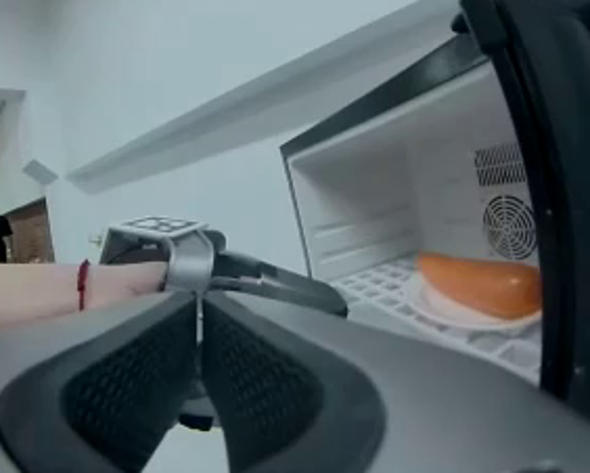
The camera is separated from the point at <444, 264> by 0.4 metres.
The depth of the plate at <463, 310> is 0.3 metres.
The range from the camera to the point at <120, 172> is 1.6 metres.
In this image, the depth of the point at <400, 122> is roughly 0.3 metres.
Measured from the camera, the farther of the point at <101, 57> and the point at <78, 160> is the point at <78, 160>.
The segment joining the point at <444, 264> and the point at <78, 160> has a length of 1.9 metres.
